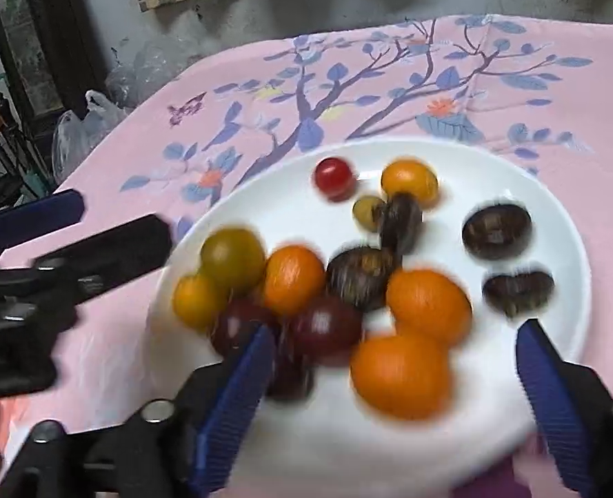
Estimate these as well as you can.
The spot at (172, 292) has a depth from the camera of 272 mm.
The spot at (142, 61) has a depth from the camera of 1104 mm.
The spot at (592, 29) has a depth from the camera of 391 mm.
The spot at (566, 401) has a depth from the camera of 71 mm.
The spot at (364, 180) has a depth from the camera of 311 mm.
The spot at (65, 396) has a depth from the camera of 274 mm.
